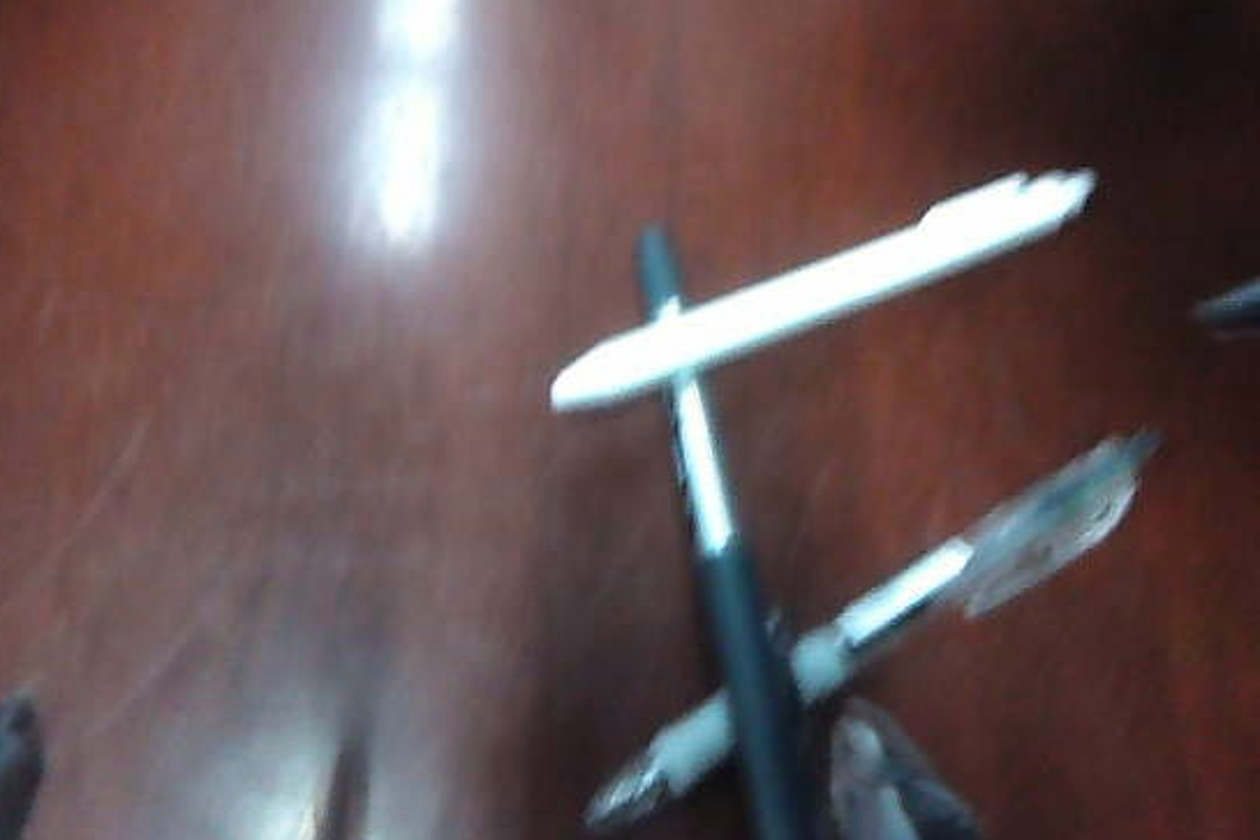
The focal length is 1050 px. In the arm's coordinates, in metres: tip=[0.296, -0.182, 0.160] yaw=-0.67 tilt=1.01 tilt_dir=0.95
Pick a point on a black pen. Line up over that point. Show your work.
Black pen: pixel (717, 563)
Spot straight below the gripper: (527, 836)
Gap right in the picture ≈ 0.037 m
Gap up in the picture ≈ 0.047 m
Picture right, in the arm's axes = (cos(yaw), sin(yaw)) = (cos(-0.67), sin(-0.67)) = (0.784, -0.621)
Picture up, in the arm's axes = (-sin(yaw), cos(yaw)) = (0.621, 0.784)
Move = gap right * picture right + gap up * picture up = 0.037 * (0.784, -0.621) + 0.047 * (0.621, 0.784) = (0.058, 0.014) m
Goal = tip + move = (0.296, -0.182) + (0.058, 0.014) = (0.354, -0.168) m
Distance to move = sqrt(0.058^2 + 0.014^2) = 0.060 m
Lined up before the move (within 0.02 m)? 0.060 >= 0.02, so no
